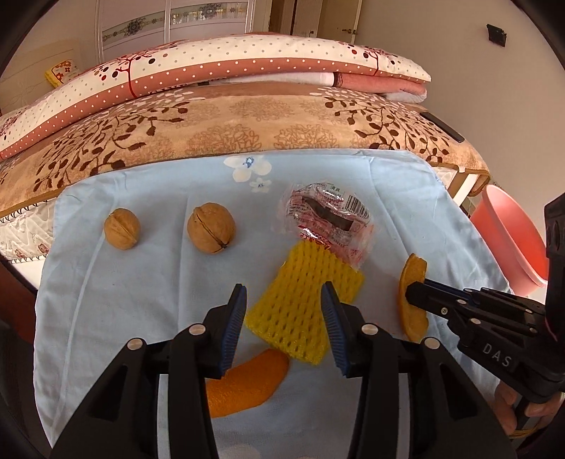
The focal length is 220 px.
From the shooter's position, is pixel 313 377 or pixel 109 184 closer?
pixel 313 377

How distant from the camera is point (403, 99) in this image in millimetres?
529

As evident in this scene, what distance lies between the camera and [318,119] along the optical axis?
0.327 metres

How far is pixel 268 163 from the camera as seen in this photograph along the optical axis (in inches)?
8.73

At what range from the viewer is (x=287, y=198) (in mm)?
207

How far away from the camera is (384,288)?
0.518 ft

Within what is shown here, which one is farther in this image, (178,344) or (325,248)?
(325,248)

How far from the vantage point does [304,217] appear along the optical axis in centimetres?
17.3

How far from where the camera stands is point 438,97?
1.070 meters

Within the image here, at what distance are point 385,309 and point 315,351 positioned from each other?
0.067 meters

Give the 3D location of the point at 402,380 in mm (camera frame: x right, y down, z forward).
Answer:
(83, 104, 110)

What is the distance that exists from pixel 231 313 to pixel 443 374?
90mm

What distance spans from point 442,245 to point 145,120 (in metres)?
0.472

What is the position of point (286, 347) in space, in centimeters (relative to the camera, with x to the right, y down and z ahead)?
(0.2, 6.7, 11.5)

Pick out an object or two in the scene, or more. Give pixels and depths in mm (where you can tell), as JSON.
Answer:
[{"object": "yellow foam net", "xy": [304, 311]}, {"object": "wrapper", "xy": [328, 222], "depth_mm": 173}, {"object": "bin", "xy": [509, 240]}, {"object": "walnuts", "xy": [211, 228], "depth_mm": 142}]

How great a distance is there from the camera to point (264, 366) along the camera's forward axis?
0.346 ft

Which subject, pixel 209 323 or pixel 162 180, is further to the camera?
pixel 162 180

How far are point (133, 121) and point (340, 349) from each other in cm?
42.4
